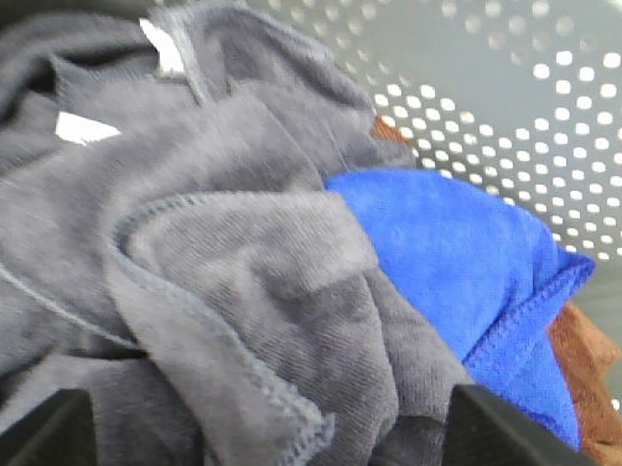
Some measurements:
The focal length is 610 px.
To centre the grey basket @ column 532, row 99 in the frame, would a left or right pan of the camera help? Right
From the middle of the image, which direction, left or right, should a sideways sweep go so that it reaches the border having never met the grey basket @ column 532, row 99? Left
